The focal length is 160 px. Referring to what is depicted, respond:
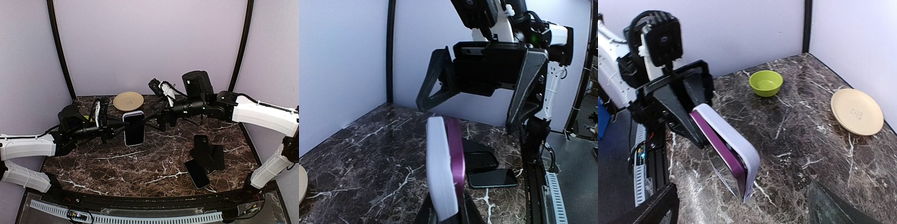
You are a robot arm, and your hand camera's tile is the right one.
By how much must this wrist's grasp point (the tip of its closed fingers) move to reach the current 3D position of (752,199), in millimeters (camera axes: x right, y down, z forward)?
(20, 151, 241)

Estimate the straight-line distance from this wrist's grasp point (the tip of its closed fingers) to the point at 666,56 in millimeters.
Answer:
144

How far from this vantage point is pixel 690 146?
0.453 metres

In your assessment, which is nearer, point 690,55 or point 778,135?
point 778,135

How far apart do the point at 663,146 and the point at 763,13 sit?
2.100 feet

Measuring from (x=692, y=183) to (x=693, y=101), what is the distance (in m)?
0.297

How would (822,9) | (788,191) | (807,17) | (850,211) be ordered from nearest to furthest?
(850,211) < (788,191) < (822,9) < (807,17)

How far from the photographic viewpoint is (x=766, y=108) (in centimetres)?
51.5

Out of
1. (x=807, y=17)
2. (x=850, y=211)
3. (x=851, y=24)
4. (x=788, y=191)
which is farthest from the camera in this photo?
(x=807, y=17)

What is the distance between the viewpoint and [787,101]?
522 mm

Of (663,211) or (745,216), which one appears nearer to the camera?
(663,211)

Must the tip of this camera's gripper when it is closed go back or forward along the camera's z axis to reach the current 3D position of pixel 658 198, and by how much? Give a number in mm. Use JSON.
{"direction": "back", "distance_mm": 26}

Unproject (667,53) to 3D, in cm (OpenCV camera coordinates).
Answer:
(-7.7, -5.9, 14.3)

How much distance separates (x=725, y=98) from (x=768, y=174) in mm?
313

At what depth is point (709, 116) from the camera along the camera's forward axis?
0.416 ft

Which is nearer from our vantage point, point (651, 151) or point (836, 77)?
point (651, 151)

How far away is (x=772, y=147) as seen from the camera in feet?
1.376

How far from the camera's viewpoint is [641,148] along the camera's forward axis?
0.459 m

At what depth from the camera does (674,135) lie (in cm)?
48.8

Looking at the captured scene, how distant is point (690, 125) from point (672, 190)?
0.076 metres

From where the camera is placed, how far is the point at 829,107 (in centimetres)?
48.5

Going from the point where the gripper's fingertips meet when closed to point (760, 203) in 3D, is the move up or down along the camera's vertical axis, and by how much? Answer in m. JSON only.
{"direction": "down", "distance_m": 0.158}

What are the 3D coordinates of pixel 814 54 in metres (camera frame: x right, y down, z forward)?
(0.367, -0.298, 0.731)

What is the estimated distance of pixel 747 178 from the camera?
0.110 metres

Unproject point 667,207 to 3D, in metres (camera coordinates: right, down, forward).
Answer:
(-0.042, 0.053, 0.072)

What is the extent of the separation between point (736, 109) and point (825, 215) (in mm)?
470

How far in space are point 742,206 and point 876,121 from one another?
1.572 ft
